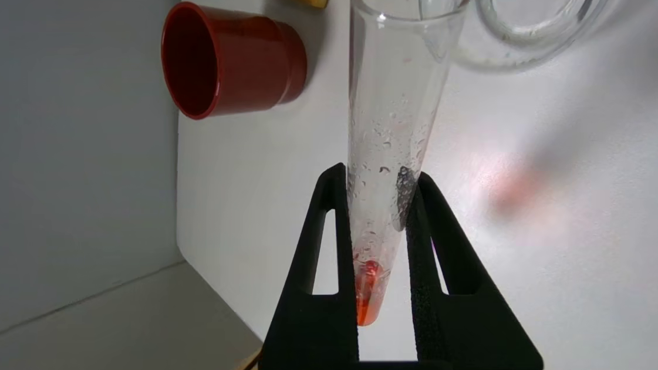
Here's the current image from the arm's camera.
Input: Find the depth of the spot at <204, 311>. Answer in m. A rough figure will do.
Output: Approx. 0.74 m.
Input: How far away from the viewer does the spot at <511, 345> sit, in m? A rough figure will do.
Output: Approx. 0.07 m.
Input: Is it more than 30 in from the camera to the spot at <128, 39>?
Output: No.
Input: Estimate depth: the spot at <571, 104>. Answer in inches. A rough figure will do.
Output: Approx. 8 in.
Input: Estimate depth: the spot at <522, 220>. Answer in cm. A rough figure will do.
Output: Approx. 23 cm.
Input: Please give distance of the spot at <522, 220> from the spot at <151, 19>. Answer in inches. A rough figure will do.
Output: Approx. 17 in.
